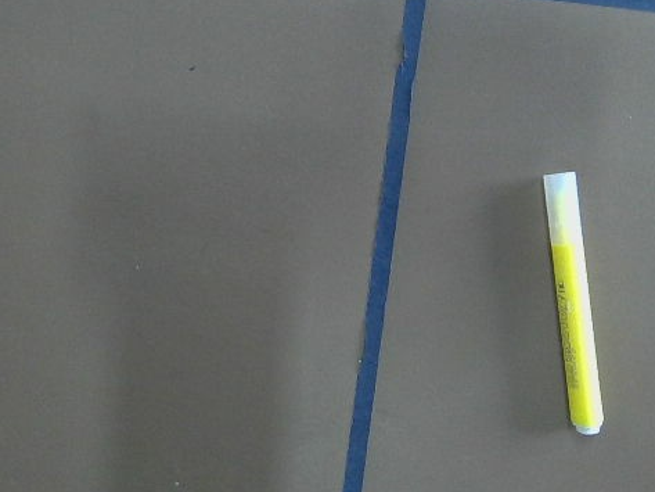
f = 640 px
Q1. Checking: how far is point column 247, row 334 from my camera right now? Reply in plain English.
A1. I'd estimate 340 mm.

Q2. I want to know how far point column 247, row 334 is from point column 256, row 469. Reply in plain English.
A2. Looks like 72 mm.

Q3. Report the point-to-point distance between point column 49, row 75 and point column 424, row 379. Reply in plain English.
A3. 251 mm

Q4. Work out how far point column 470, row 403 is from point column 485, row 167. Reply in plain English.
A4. That's roughly 124 mm.

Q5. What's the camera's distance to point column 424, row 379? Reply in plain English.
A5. It's 335 mm away.

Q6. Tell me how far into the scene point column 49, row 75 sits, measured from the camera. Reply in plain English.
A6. Estimated at 336 mm.

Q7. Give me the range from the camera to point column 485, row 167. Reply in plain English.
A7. About 324 mm from the camera.

